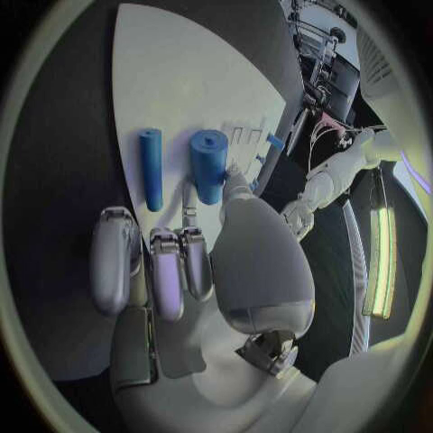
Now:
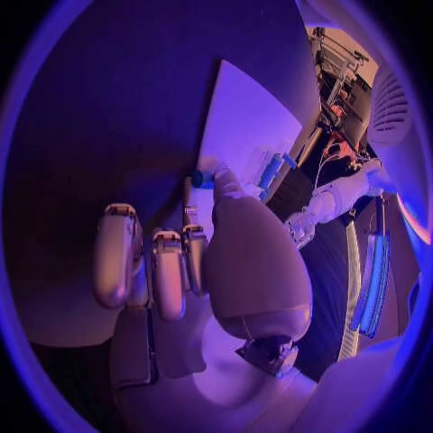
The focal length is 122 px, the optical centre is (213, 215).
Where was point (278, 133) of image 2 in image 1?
[257, 106]
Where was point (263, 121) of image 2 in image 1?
[230, 83]
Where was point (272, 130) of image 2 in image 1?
[247, 99]
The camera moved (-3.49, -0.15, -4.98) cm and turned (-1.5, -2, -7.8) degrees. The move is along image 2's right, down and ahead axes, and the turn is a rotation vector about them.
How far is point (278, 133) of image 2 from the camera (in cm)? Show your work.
Same point in image 1: (257, 106)
Lens distortion: too large to triangulate
Estimated depth ≈ 19.3 cm
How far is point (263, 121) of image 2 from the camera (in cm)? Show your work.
Same point in image 1: (230, 83)
Lens distortion: too large to triangulate
Estimated depth ≈ 14.0 cm
